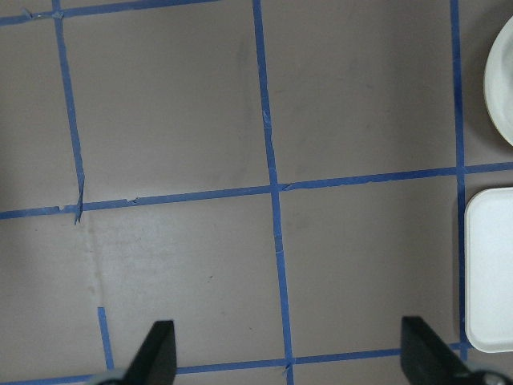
Sideways distance, fingertips to the white tray at (x=489, y=214)? Round it.
29 cm right
Along the approach direction, how far is the white tray at (x=489, y=214) past the fingertips? Round it.
32 cm
